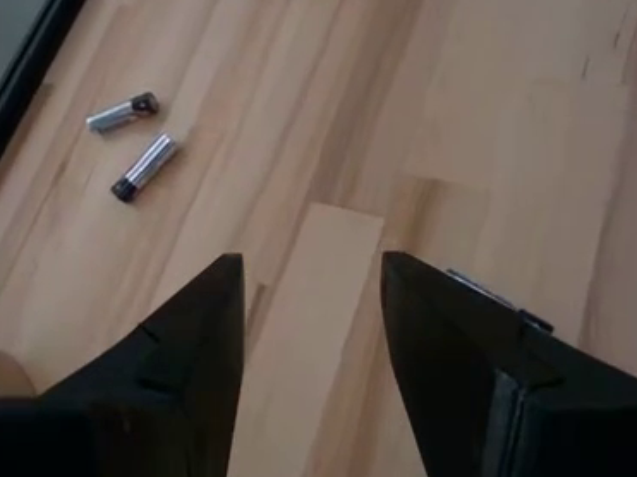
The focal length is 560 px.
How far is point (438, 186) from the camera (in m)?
0.277
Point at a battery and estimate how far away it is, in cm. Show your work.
Position in the image: (160, 151)
Edge pixels: (119, 197), (171, 140)
Size in the image = √((171 - 119)² + (197 - 140)²) = 77 px
Physical size ≈ 4.7 cm
Depth = focal length × physical size / size in the image = 560 × 4.7 / 77 = 34.2 cm
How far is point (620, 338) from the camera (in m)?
0.222
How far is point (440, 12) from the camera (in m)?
0.317
